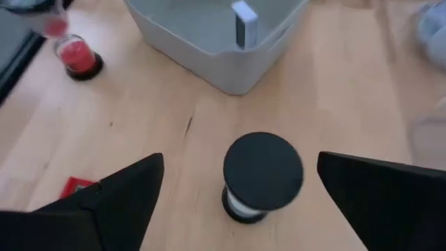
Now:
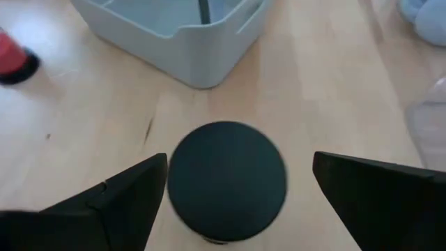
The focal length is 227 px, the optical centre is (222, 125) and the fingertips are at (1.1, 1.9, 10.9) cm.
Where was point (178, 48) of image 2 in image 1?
[220, 64]
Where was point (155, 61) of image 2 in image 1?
[195, 69]
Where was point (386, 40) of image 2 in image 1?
[398, 61]
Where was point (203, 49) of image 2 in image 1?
[240, 66]
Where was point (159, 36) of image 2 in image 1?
[205, 53]
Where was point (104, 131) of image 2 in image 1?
[154, 123]
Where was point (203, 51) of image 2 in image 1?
[239, 68]
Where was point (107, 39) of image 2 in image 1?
[158, 49]
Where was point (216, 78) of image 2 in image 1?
[246, 87]
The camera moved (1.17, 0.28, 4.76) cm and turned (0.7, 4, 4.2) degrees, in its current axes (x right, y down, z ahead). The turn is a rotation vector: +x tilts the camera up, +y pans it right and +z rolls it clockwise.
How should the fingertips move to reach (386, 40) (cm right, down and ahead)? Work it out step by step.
Match in image 1: (398, 61)
Lens distortion: small
With the camera's turn undone = (398, 61) rotated by (-0.7, -4, -4.2) degrees = (369, 56)
Parallax in x = 369 − 386 = -17 px
Pixels from centre = 369 − 222 = 147 px
Depth = (focal length × move right − pixels from centre × move ahead) / parallax = (227 × 1.17 − 147 × 4.76) / (-17) = (265.59 − 699.72) / (-17) = -434.13 / (-17) = 25.5 cm
Right of the camera ≈ 18.7 cm
Down from the camera ≈ -9.6 cm
From the fingertips = (right, down, depth) − fingertips = (18.7, -9.6, 25.5) − (1.1, 1.9, 10.9) = (17.6, -11.5, 14.6) cm
Would closing now pinch that exact spot? no
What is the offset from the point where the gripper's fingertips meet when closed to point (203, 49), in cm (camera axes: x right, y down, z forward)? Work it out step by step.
Match in image 1: (240, 66)
Lens distortion: small
With the camera's turn undone = (240, 66) rotated by (-0.7, -4, -4.2) degrees = (220, 69)
Parallax in y = 69 − 49 = 20 px
Pixels from centre = 69 − 125 = -56 px
Depth = (focal length × move down − pixels from centre × move ahead) / parallax = (227 × 0.28 − (-56) × 4.76) / 20 = (63.56 − (-266.56)) / 20 = 330.12 / 20 = 16.5 cm
Right of the camera = (x − centre x) × depth / focal length = (203 − 222) × 16.5 / 227 = -1.4 cm
Down from the camera = (y − centre y) × depth / focal length = (49 − 125) × 16.5 / 227 = -5.5 cm
From the fingertips = (right, down, depth) − fingertips = (-1.4, -5.5, 16.5) − (1.1, 1.9, 10.9) = (-2.5, -7.4, 5.6) cm
Would closing now pinch that exact spot? no
